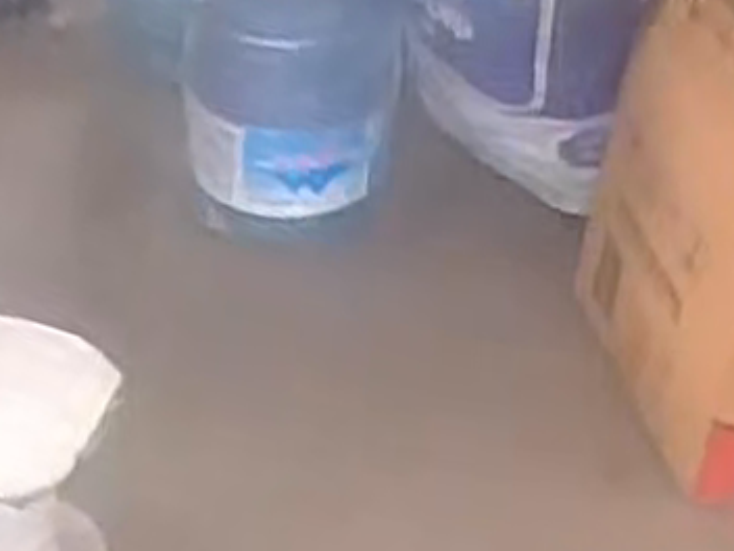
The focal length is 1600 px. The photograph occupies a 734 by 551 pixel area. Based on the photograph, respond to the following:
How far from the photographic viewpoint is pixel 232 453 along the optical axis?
6.622 feet

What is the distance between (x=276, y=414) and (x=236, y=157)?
34.2cm

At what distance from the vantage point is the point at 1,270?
6.369 feet

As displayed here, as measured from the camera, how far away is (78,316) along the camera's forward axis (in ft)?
6.418

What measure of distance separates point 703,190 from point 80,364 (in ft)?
2.074

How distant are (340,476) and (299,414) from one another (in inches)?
4.06

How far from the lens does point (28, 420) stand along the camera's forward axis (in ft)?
4.588

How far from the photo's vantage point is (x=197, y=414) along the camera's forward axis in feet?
6.573

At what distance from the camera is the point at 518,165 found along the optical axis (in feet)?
6.484

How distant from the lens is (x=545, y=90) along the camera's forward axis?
1823 mm

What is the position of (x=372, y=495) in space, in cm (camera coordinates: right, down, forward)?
(0.7, 28.6, 208.3)

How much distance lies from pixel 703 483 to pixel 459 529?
0.474m

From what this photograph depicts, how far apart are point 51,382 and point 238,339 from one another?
0.583 metres

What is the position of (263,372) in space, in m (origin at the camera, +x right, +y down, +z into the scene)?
(-0.129, 0.121, 2.004)

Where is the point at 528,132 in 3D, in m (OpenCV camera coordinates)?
(0.191, -0.169, 1.904)

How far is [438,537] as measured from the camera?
2115mm

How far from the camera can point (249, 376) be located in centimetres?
200.8

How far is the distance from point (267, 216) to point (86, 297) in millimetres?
245
